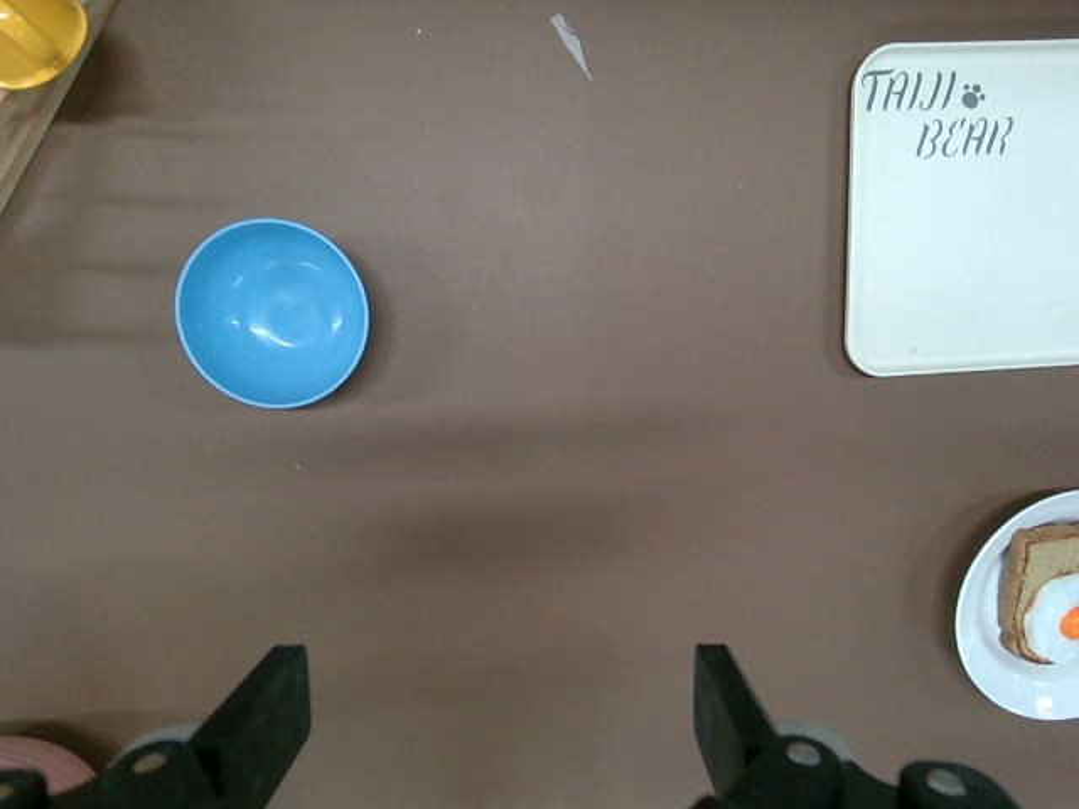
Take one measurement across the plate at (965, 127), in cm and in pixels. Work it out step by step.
True span ≈ 26.3 cm
Edges: (962, 42), (962, 369)
Span in the image = 369 − 42 = 327 px
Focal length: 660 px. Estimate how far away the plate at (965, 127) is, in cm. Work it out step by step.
Depth = focal length × true span / span in the image = 660 × 26.3 / 327 = 53.1 cm
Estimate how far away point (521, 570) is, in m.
0.564
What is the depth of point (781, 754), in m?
0.104
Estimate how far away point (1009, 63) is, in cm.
52.0
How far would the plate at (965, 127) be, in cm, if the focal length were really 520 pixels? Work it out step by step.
Depth = focal length × true span / span in the image = 520 × 26.3 / 327 = 41.8 cm
